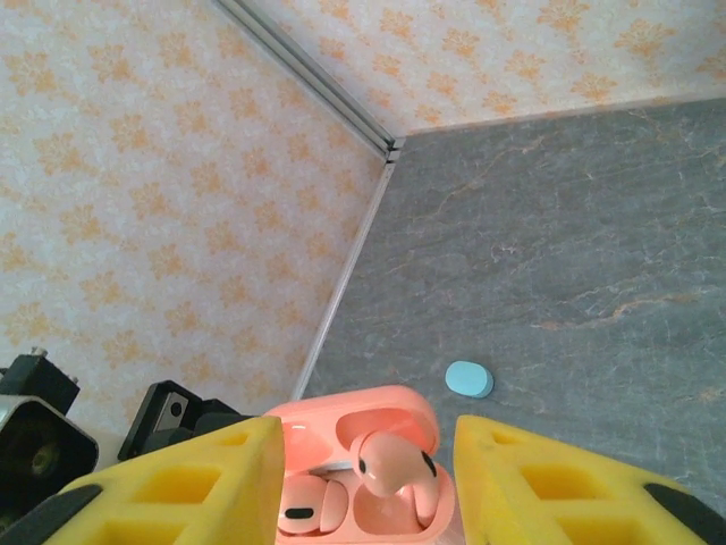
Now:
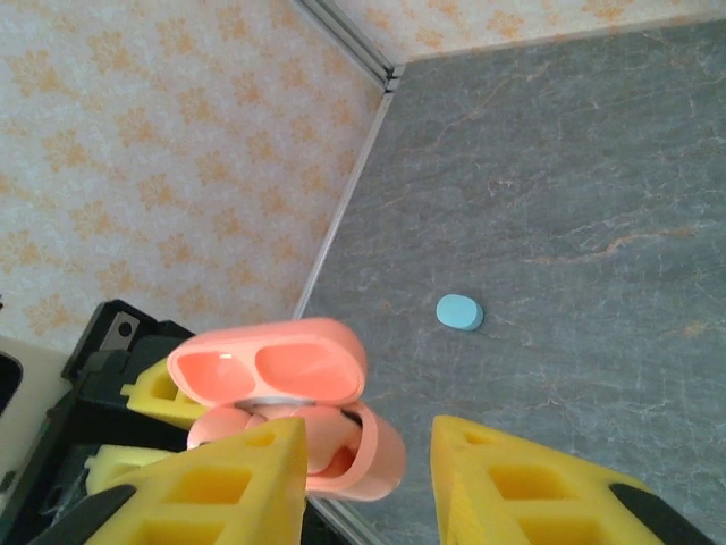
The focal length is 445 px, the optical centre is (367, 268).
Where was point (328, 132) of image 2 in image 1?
[332, 200]
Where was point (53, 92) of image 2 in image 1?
[74, 170]
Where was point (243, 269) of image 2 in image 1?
[248, 336]
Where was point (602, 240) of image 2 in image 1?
[608, 305]
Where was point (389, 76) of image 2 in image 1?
[390, 148]
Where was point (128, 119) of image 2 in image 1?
[143, 193]
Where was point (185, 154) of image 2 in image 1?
[195, 225]
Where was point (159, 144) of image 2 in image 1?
[171, 216]
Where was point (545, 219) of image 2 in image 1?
[549, 285]
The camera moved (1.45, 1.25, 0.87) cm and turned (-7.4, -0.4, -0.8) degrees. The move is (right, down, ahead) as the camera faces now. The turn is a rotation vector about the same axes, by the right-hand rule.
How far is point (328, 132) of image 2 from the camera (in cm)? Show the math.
Same point in image 1: (332, 200)
Lens distortion: small
With the camera's turn undone = (332, 200) rotated by (7.4, 0.4, 0.8) degrees = (336, 139)
Disparity in x = 336 - 328 = 8 px, too small to triangulate
Depth by eye ~ 84.7 cm
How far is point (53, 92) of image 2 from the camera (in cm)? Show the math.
Same point in image 1: (74, 170)
Lens distortion: small
With the camera's turn undone = (74, 170) rotated by (7.4, 0.4, 0.8) degrees = (69, 104)
Disparity in x = 69 - 53 = 16 px
Pixels from centre = 69 - 367 = -298 px
Depth = (focal length * move right - pixels from centre * move ahead) / disparity = (445 * 1.45 - (-298) * 0.87) / 16 = (645.25 - (-259.26)) / 16 = 904.51 / 16 = 56.5 cm
